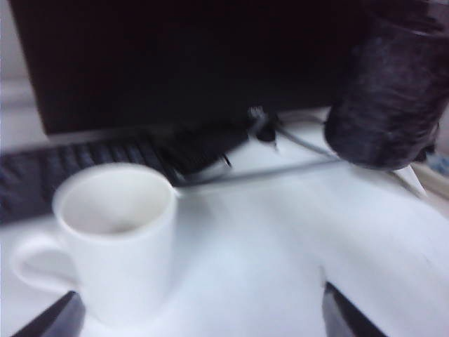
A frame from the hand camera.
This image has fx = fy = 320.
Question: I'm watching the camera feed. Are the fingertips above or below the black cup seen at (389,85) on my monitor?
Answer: below

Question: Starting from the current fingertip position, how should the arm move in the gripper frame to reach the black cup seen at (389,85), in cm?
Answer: right 10.3 / up 3.0 / forward 12.8

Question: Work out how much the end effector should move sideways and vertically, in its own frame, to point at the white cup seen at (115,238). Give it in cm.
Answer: left 6.9 / down 6.5

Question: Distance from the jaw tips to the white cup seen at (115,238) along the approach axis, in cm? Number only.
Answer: 9.9

